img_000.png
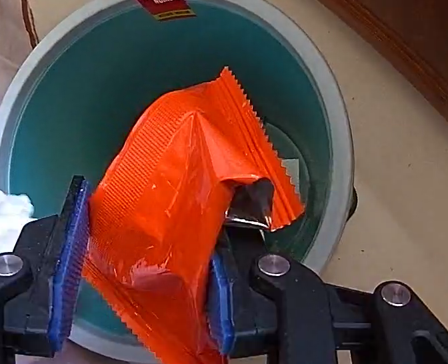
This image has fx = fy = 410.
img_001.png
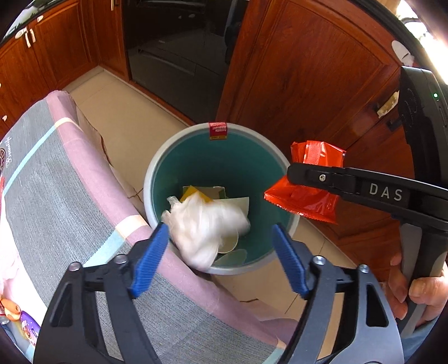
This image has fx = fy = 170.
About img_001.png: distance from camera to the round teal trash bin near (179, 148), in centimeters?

26.9 cm

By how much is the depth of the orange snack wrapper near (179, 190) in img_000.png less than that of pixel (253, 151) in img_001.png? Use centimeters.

20.6 cm

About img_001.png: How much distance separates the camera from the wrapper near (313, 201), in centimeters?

14.3 cm

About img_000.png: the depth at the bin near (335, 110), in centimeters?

20.3 cm

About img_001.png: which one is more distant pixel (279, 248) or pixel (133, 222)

pixel (133, 222)

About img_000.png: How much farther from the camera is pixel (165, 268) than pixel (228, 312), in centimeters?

2.5 cm

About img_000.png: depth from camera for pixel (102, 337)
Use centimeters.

22.0 cm

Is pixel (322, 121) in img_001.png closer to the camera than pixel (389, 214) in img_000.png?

yep

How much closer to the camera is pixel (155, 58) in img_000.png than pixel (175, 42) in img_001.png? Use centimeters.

9.8 cm

